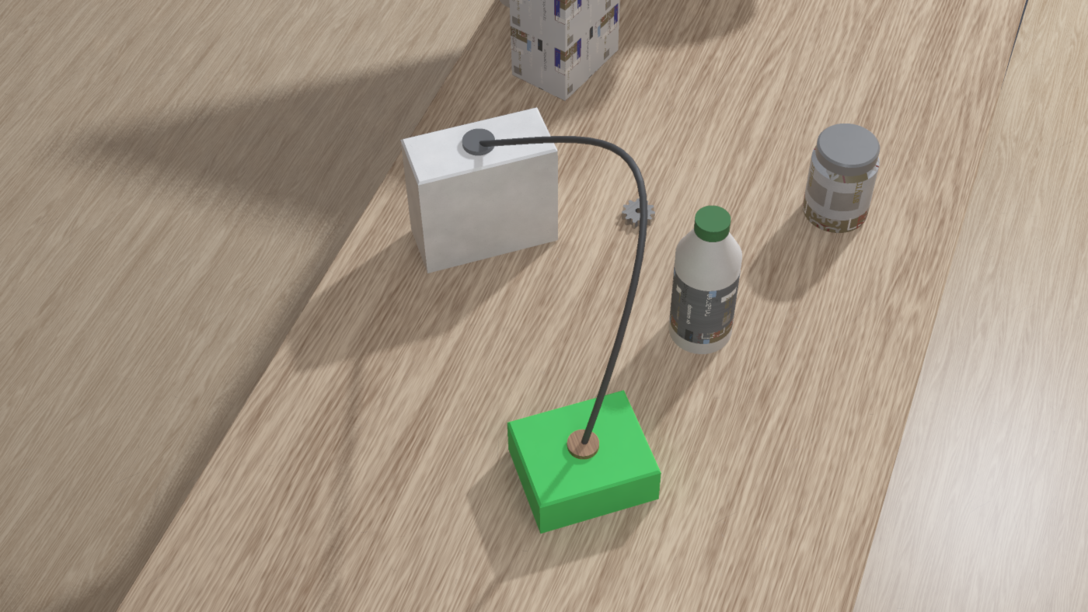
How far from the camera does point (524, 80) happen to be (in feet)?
5.163

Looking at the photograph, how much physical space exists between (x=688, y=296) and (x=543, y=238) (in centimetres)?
19.0

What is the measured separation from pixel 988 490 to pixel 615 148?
1049mm

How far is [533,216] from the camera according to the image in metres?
1.396

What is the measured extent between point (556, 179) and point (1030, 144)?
1.270 m

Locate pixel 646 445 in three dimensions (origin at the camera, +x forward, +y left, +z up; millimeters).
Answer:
(1236, -84, -114)

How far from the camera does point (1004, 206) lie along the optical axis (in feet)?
7.530

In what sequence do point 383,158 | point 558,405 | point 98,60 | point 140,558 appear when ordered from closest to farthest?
point 558,405 → point 140,558 → point 383,158 → point 98,60

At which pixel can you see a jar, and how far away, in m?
[842,178], 1.378 m

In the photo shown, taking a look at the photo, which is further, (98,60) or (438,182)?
(98,60)

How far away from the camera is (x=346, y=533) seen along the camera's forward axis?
1.237m

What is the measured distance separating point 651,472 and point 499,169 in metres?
0.308

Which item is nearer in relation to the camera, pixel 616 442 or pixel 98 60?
pixel 616 442

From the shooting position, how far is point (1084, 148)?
2.370 m

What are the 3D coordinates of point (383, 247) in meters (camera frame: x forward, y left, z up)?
(1.433, 0.153, 0.056)

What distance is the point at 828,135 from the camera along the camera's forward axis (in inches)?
54.66

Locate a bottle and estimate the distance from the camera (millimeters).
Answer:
(705,283), 1273 millimeters

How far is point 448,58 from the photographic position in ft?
8.257

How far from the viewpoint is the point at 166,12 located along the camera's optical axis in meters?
2.599
